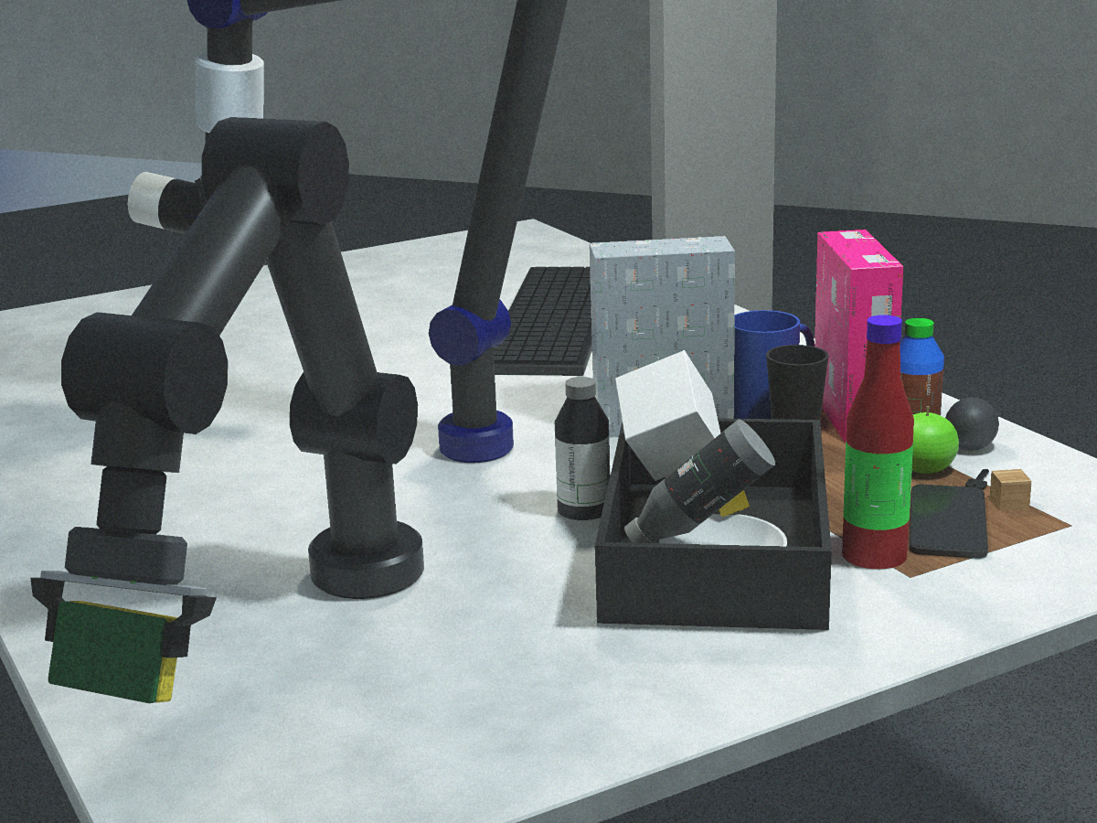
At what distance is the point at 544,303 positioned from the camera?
87.69 inches

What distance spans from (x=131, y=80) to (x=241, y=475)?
15.979ft

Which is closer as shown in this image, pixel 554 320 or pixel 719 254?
pixel 719 254

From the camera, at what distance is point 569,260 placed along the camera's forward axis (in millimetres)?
2485

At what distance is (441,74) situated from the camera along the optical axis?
5.677m

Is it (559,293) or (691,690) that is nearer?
(691,690)

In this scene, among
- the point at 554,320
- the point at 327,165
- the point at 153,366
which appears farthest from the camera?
the point at 554,320

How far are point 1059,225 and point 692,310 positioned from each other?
3535 mm

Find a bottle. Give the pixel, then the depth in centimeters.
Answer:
(702, 485), 144.1 centimeters

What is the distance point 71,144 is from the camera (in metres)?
6.476

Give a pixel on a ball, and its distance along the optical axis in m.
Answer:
[974, 422], 1.705 m

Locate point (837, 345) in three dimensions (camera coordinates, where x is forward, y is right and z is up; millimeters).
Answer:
(1771, 318, 73)

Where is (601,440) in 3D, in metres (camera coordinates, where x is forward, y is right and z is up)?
(1.583, 0.052, -0.028)

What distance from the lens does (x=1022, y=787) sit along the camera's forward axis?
2.238m

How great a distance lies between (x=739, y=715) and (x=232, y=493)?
66.8 cm

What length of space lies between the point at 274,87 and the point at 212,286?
498.0 centimetres

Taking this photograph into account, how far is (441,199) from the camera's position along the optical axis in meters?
5.552

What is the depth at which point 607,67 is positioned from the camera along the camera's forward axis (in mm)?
5408

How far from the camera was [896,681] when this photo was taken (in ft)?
4.270
